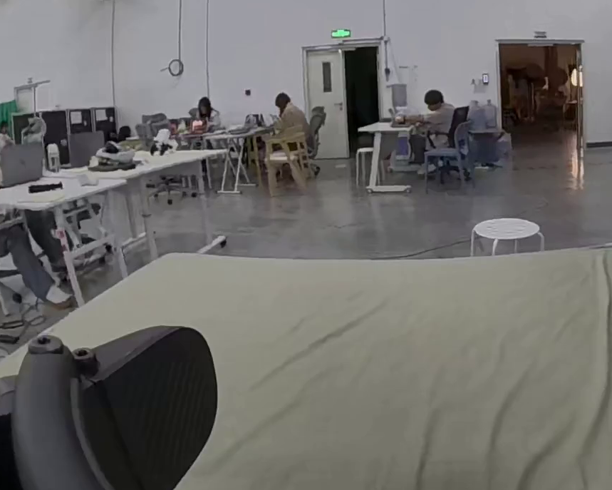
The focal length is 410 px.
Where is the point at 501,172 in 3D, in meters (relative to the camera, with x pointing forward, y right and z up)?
(4.985, 2.634, 0.932)

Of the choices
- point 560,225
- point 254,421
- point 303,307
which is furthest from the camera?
point 560,225

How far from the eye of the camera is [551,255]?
1.252 m

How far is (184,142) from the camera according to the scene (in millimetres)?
5462

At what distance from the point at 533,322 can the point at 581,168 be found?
508.3 centimetres

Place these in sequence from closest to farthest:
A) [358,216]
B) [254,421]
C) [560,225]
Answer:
[254,421] < [560,225] < [358,216]

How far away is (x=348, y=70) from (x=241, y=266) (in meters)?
6.131

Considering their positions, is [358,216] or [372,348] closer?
[372,348]

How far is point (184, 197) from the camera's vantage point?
5304 mm

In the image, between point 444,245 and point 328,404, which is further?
point 444,245

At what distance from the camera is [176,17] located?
716.6cm

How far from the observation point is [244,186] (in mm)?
5672

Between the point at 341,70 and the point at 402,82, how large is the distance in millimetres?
1120

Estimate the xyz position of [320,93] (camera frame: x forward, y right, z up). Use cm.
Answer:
(693.8, 18.1, 267.7)

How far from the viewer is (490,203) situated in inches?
147.30

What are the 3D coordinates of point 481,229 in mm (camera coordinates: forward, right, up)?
(1764, 804, 53)

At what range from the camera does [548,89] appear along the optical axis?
20.015 feet

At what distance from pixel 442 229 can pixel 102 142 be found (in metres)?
2.707

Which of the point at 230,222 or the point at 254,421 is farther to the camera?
the point at 230,222

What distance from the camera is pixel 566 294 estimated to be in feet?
3.266

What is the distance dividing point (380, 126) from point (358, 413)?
4.173 m

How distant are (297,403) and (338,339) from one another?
0.247 m

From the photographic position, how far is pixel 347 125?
7023mm
